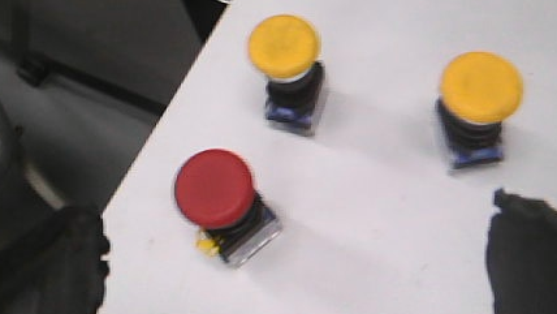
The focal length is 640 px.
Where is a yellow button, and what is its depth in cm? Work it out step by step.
Location: (284, 46)
Endpoints: (260, 70), (308, 22)
Apparent size = sqrt((308 - 260)^2 + (70 - 22)^2) = 68 px
Physical size: about 3.5 cm
Distance = focal length * physical size / apparent size = 640 * 3.5 / 68 = 32.9 cm
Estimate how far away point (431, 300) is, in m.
0.326
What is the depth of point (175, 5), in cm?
73.5
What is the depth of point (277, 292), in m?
0.337
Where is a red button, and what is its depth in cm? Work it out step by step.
Location: (214, 183)
Endpoints: (187, 217), (243, 161)
Apparent size = sqrt((243 - 187)^2 + (217 - 161)^2) = 79 px
Physical size: about 3.5 cm
Distance = focal length * physical size / apparent size = 640 * 3.5 / 79 = 28.4 cm
